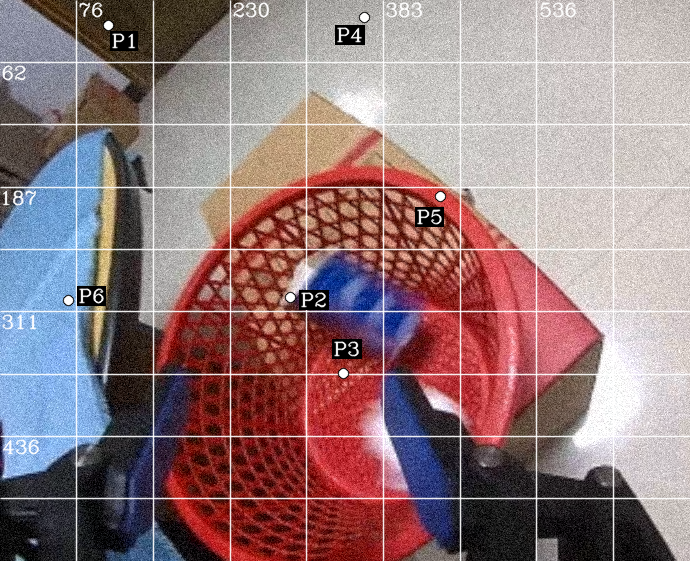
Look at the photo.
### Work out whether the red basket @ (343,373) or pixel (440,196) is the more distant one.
red basket @ (343,373)

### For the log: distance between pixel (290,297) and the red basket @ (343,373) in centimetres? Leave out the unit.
9.4

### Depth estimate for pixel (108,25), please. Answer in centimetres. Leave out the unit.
189.9

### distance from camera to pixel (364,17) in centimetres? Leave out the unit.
135.5

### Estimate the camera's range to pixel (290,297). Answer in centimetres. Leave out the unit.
31.0

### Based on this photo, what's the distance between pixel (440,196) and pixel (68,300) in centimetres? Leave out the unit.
30.8

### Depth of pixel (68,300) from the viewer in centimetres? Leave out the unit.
31.5

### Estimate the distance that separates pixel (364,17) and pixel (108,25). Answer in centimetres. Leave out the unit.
163.1

